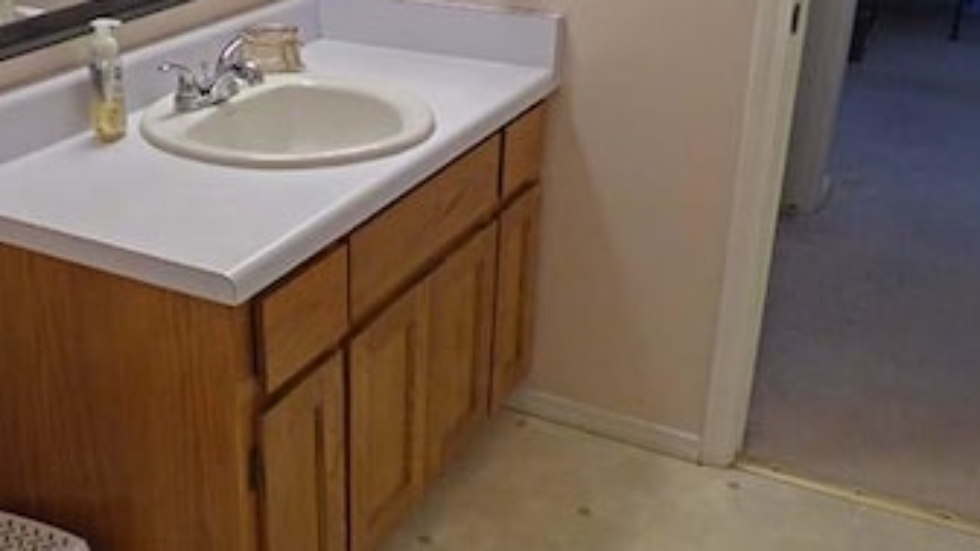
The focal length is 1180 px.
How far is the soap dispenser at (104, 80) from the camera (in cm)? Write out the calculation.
Edges: (101, 17), (110, 143)
True span ≈ 19.3 cm
Span in pixels = sqrt((110 - 101)^2 + (143 - 17)^2) = 126 px
Distance = focal length * true span / span in pixels = 1180 * 19.3 / 126 = 180.7 cm
